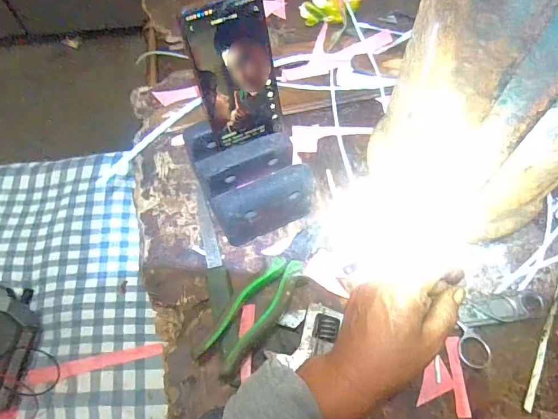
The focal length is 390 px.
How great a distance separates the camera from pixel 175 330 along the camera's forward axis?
1.343ft

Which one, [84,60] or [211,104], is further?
[84,60]

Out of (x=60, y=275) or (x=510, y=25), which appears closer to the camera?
(x=510, y=25)

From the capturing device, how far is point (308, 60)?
1.869ft

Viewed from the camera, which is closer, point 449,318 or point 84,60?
point 449,318

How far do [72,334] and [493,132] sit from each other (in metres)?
0.60

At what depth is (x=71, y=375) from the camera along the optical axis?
0.56m

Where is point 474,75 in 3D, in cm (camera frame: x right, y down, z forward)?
(14.6, -10.0, 29.3)

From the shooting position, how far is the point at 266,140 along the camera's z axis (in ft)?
1.37

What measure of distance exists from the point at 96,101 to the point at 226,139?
4.221 ft

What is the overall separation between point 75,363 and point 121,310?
0.09 metres

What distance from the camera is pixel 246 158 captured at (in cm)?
40.5

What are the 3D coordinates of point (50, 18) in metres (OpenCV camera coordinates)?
(-0.780, -0.651, 1.393)

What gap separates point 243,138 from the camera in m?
0.43

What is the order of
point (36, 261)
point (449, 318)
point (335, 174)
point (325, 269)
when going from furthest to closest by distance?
point (36, 261) → point (335, 174) → point (325, 269) → point (449, 318)

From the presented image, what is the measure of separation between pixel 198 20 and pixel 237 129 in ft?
0.36

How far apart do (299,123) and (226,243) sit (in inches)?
7.71

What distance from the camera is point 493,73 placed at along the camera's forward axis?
0.28 m

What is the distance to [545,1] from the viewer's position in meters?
0.23

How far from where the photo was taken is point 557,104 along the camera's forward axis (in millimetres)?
275

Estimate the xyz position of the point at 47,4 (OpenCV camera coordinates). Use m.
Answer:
(-0.772, -0.684, 1.365)

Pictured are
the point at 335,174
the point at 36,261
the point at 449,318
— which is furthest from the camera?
the point at 36,261

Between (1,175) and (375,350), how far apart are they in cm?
72.9
